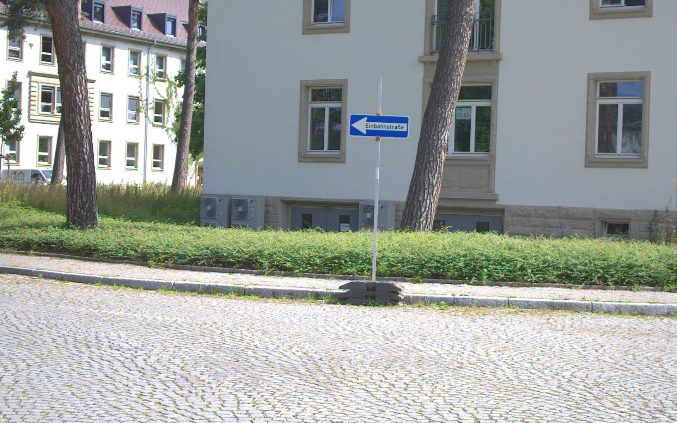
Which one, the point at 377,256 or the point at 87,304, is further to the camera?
the point at 377,256

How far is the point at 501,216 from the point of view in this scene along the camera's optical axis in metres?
30.7

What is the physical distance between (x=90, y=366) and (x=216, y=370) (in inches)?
40.4

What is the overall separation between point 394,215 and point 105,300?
17.3m

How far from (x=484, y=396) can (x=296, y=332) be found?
366cm

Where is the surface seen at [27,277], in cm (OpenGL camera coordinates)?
(-461, -104, -1803)

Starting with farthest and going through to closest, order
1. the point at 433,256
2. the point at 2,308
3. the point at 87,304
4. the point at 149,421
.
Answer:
1. the point at 433,256
2. the point at 87,304
3. the point at 2,308
4. the point at 149,421

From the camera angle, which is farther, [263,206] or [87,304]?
[263,206]

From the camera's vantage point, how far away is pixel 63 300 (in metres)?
14.6

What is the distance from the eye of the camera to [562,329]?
13.9 metres

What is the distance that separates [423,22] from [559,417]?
24443 mm

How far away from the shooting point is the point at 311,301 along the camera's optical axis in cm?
1632

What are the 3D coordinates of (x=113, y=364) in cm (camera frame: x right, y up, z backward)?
(-181, -127, -983)

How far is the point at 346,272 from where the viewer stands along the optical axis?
711 inches

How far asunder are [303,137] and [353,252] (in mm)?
15808

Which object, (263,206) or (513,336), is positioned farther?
(263,206)

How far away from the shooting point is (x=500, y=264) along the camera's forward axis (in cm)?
1792

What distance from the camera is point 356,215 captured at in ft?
109

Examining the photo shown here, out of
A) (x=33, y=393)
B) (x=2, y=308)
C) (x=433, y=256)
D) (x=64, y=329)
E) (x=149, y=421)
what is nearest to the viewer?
(x=149, y=421)

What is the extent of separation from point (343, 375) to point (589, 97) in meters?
20.9

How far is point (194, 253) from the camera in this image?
18911 mm

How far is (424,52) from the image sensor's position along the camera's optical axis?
31596mm

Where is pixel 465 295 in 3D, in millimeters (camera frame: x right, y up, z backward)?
(1738, -1184, -16270)
